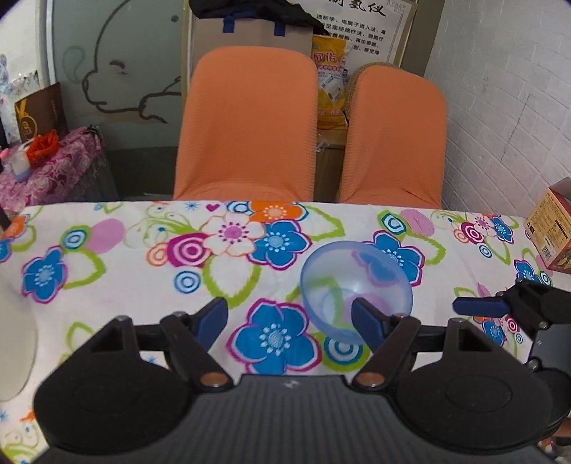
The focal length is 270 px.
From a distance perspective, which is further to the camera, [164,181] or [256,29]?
[164,181]

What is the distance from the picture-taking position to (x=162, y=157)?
123.5 centimetres

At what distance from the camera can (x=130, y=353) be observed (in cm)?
6.4

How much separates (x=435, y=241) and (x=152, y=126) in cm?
131.3

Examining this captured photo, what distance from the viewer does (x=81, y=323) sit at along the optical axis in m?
0.184

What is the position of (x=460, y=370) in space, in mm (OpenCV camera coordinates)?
(45, 36, 56)

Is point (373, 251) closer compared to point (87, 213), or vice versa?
point (373, 251)

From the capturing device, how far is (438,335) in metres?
0.087

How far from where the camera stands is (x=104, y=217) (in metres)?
0.280

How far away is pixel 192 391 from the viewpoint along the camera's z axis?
0.056 meters

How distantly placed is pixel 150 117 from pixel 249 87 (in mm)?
784

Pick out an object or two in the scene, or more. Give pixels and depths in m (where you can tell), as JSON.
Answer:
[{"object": "printed carton", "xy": [551, 232]}, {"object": "clear blue bowl", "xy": [357, 289]}, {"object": "flowered tablecloth", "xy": [118, 271], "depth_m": 0.233}]

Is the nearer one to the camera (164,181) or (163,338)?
(163,338)

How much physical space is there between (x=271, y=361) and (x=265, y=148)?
0.589 meters

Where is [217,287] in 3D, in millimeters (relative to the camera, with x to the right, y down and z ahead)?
(-74, 48, 244)

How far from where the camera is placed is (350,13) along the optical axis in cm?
79.2

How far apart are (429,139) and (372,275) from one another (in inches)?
28.53

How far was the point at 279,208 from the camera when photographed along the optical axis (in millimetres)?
336
